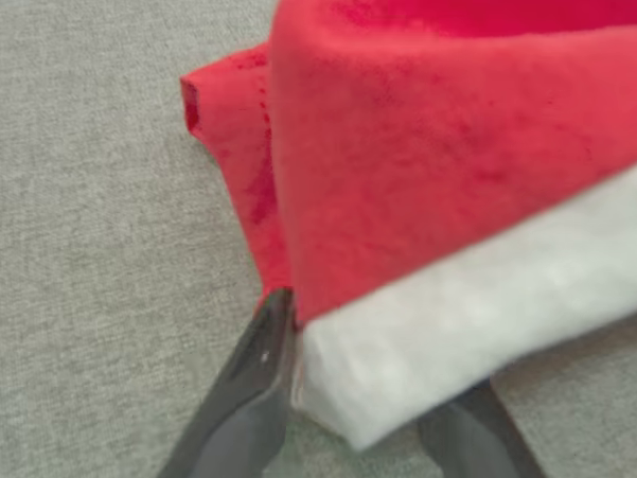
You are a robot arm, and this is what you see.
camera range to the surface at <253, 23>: 19.8 cm
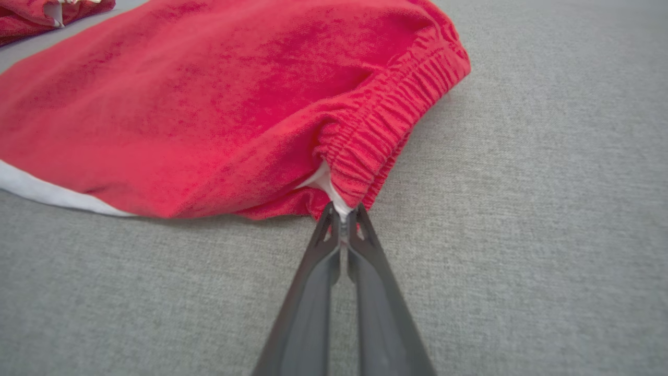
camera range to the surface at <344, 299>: 10.0 cm
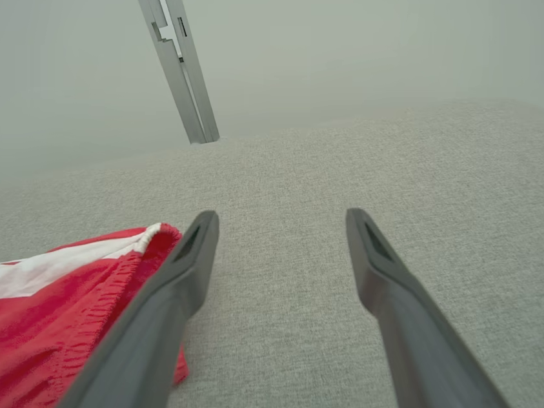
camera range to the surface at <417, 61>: 65.8 cm
